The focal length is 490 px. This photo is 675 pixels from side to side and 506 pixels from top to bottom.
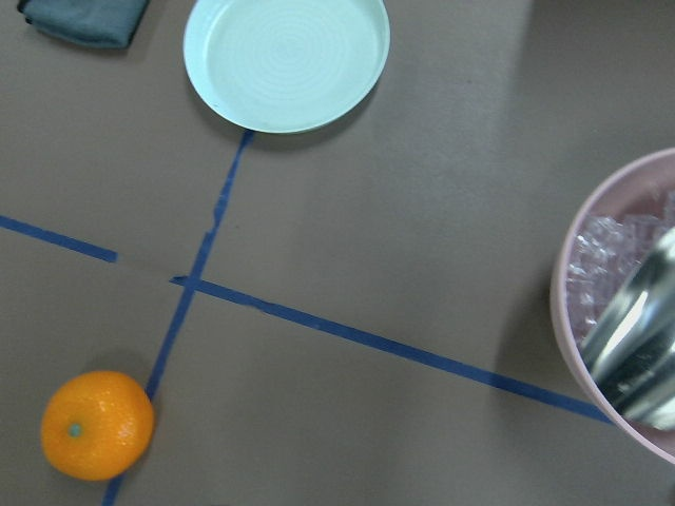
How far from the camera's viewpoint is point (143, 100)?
45.6cm

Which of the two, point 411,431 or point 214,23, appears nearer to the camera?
point 411,431

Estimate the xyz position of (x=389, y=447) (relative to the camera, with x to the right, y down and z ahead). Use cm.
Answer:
(4.0, 15.1, 37.4)

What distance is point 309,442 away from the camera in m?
0.379

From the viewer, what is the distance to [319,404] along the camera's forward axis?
0.385m

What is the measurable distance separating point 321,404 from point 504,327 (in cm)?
15.8

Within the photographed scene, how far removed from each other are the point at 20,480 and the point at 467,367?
370mm

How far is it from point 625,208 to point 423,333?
0.173m

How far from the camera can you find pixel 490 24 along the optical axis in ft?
1.463

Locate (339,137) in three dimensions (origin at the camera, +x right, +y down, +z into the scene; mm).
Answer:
(1, -101, 434)

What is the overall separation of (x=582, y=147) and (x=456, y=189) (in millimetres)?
114

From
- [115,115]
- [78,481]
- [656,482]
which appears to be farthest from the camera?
[115,115]

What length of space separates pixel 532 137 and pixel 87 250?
1.313ft

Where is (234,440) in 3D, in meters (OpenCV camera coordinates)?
(-0.081, 0.149, 0.384)

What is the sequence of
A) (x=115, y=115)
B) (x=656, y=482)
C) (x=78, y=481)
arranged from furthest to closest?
1. (x=115, y=115)
2. (x=78, y=481)
3. (x=656, y=482)

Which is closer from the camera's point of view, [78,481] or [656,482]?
[656,482]

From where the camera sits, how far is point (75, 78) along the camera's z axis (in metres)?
0.467

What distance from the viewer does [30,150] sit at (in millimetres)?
454

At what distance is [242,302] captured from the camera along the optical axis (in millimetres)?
407

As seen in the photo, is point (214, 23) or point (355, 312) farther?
point (214, 23)

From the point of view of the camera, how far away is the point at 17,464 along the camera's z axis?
0.392m

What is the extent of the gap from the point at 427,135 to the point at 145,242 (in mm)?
265

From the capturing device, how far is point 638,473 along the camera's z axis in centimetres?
35.7
